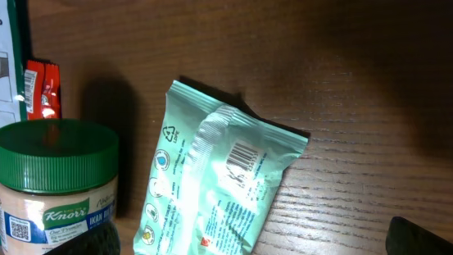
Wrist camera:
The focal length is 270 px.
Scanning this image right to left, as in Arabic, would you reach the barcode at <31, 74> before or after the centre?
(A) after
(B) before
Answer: A
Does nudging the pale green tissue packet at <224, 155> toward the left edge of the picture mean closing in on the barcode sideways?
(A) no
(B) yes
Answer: B
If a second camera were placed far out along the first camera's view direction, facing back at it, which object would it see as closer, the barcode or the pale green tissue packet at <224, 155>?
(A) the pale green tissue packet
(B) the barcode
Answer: B
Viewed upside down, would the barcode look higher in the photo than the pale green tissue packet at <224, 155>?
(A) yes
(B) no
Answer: B
